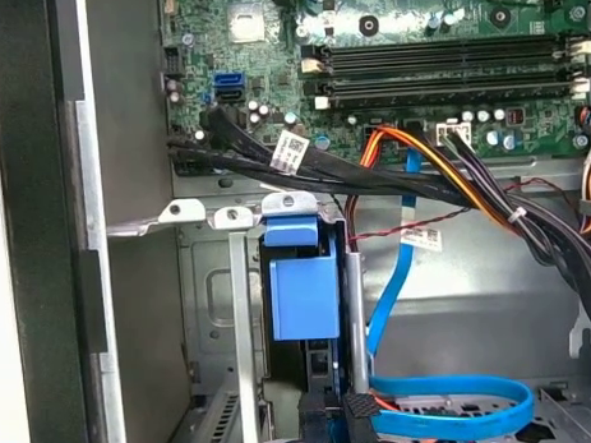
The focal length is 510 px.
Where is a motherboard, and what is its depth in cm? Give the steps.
Location: (326, 23)
Opposite edges: (162, 34), (589, 34)
Size in the image = 589 - 162 = 427 px
Real size ~ 24.1 cm
Distance = focal length * real size / size in the image = 510 * 24.1 / 427 = 28.8 cm
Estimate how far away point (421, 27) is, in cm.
29.1
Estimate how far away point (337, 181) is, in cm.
23.9
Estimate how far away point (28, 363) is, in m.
0.15
